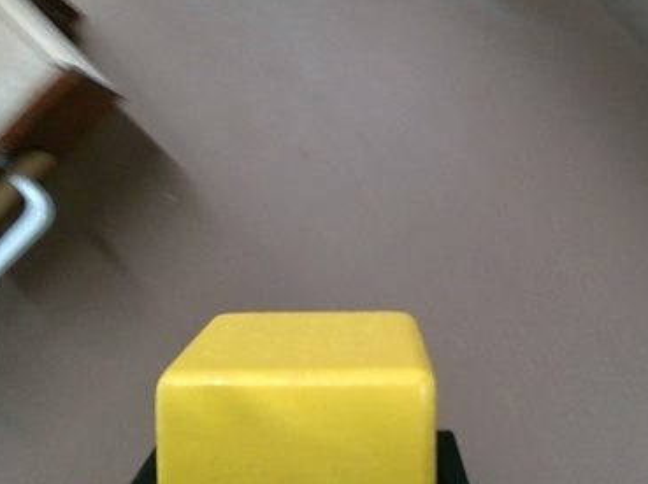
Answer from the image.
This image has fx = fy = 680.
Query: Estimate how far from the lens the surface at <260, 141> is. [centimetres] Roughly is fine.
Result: 59
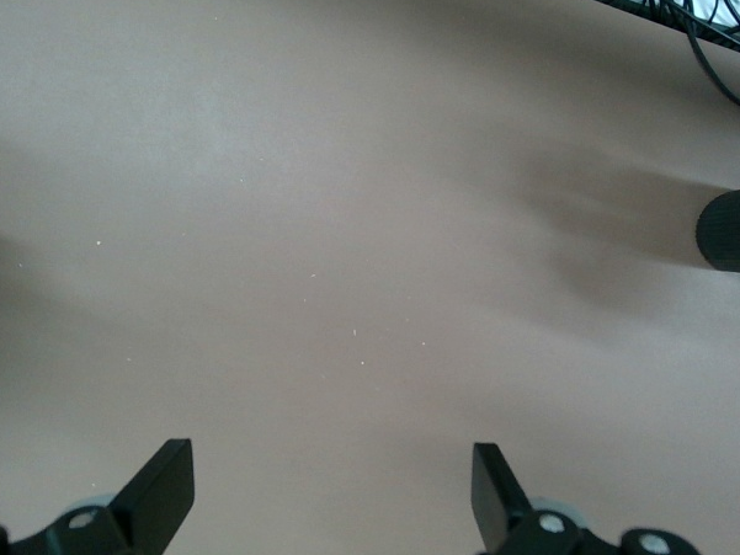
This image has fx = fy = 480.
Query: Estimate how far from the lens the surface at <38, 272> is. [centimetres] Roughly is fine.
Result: 58
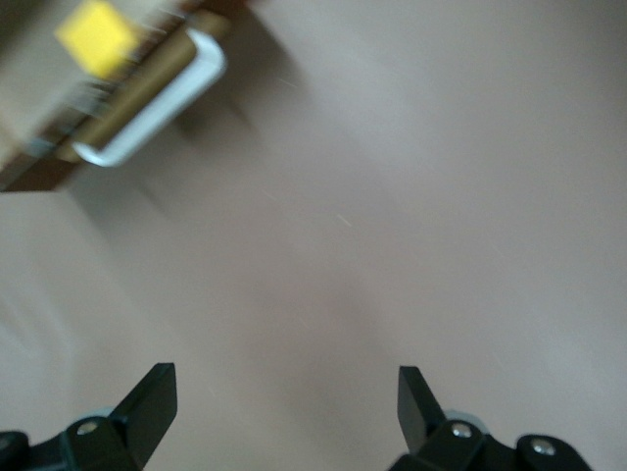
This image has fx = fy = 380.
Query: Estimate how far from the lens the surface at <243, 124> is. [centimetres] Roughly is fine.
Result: 50
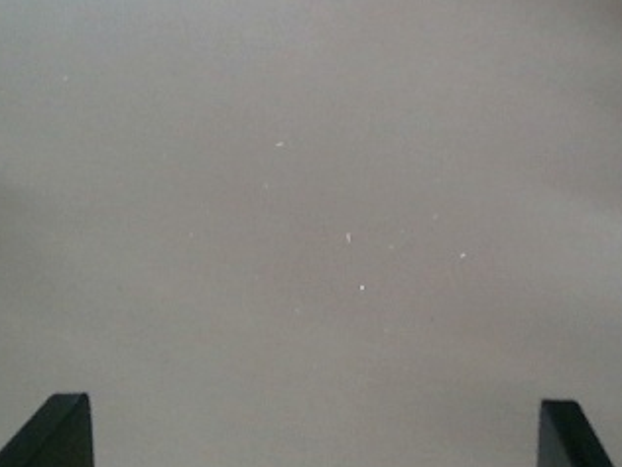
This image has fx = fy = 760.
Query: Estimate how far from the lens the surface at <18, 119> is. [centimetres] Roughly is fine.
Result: 57
